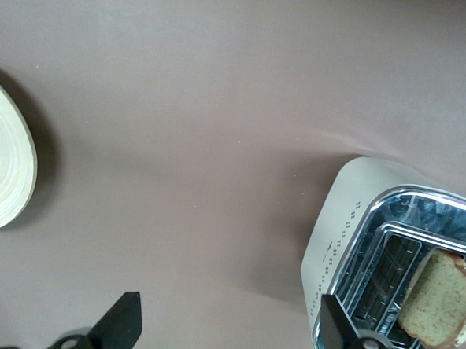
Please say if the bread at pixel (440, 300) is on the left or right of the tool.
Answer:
Right
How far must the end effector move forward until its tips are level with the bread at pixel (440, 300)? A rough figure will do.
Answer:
About 15 centimeters
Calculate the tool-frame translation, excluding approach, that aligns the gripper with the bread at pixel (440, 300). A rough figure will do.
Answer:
21 centimeters to the right and 8 centimeters down
